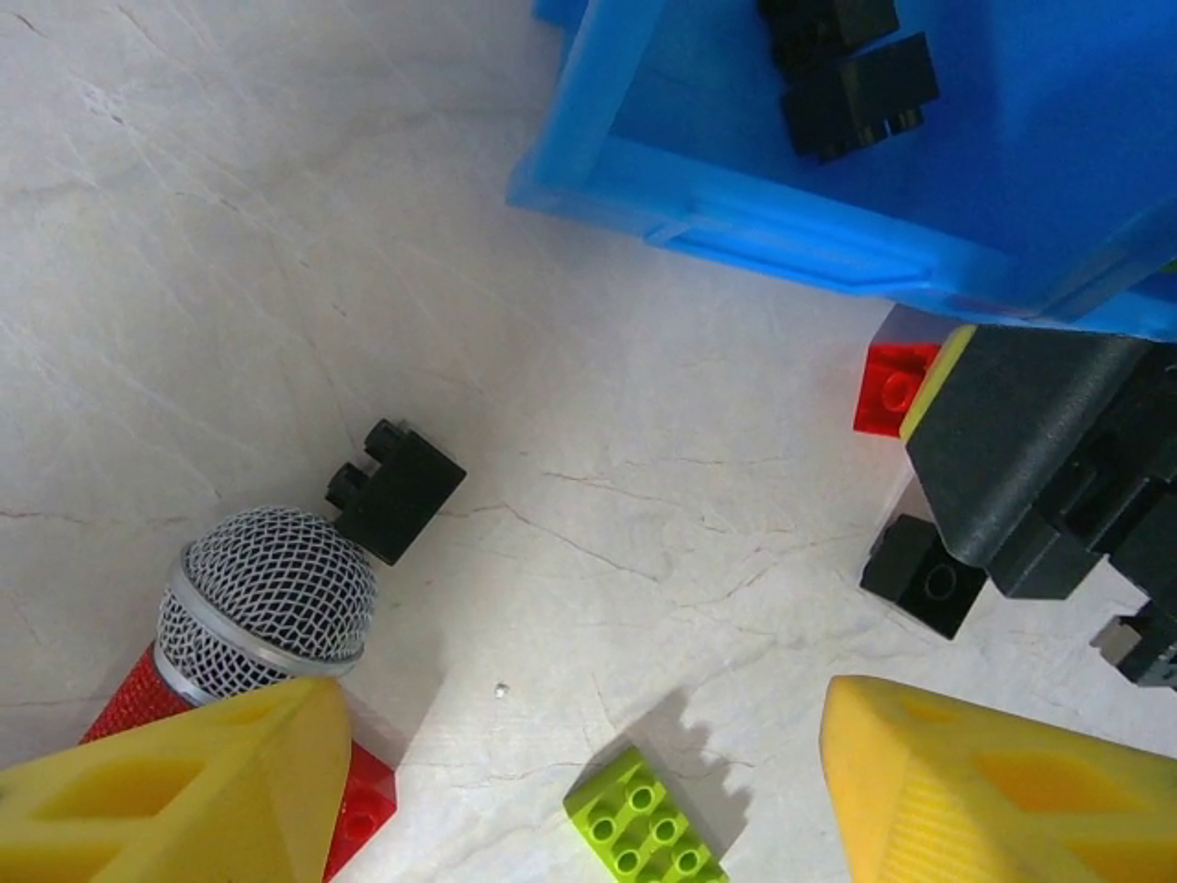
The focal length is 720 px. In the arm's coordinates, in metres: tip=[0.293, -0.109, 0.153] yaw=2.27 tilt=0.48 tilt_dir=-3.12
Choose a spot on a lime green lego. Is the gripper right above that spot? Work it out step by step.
Lime green lego: pixel (628, 817)
Spot straight below the gripper: (441, 524)
Gap right in the image ≈ 0.058 m
Gap up in the image ≈ -0.101 m
Image right, in the arm's axes = (cos(yaw), sin(yaw)) = (cos(2.27), sin(2.27)) = (-0.644, 0.765)
Image up, in the arm's axes = (-sin(yaw), cos(yaw)) = (-0.765, -0.644)
Move = gap right * image right + gap up * image up = 0.058 * (-0.644, 0.765) + (-0.101) * (-0.765, -0.644) = (0.040, 0.109) m
Target = tip + move = (0.293, -0.109) + (0.040, 0.109) = (0.333, 0.000) m
Distance to move = sqrt(0.040^2 + 0.109^2) = 0.116 m
Lined up (within 0.02 m)? 0.116 >= 0.02, so no
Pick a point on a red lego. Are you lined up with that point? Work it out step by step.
Red lego: pixel (896, 366)
Spot straight below the gripper: (441, 524)
Gap right in the image ≈ 0.155 m
Gap up in the image ≈ 0.047 m
Image right, in the arm's axes = (cos(yaw), sin(yaw)) = (cos(2.27), sin(2.27)) = (-0.644, 0.765)
Image up, in the arm's axes = (-sin(yaw), cos(yaw)) = (-0.765, -0.644)
Move = gap right * image right + gap up * image up = 0.155 * (-0.644, 0.765) + 0.047 * (-0.765, -0.644) = (-0.136, 0.088) m
Target = tip + move = (0.293, -0.109) + (-0.136, 0.088) = (0.157, -0.021) m
Distance to move = sqrt((-0.136)^2 + 0.088^2) = 0.162 m
Lined up (within 0.02 m)? 0.162 >= 0.02, so no
